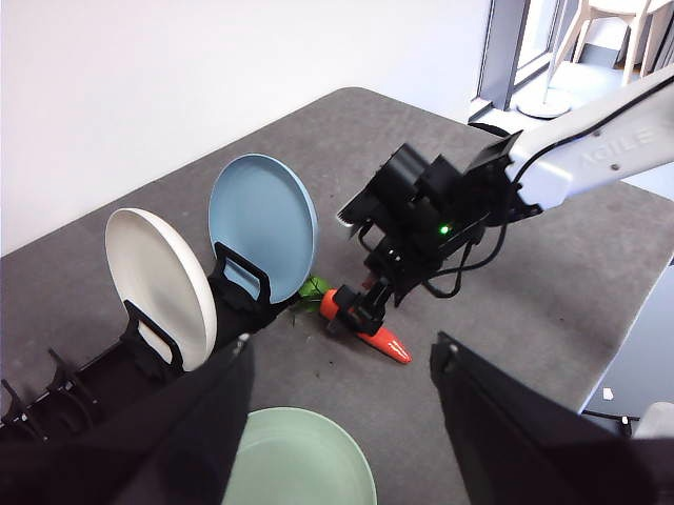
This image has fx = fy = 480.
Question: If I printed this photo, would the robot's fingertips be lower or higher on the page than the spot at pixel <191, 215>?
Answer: lower

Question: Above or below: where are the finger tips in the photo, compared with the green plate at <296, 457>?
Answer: above

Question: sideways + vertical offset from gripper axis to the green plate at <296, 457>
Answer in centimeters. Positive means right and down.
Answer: (-5.2, 31.1)

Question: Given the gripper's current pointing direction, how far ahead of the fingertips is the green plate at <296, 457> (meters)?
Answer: 0.297

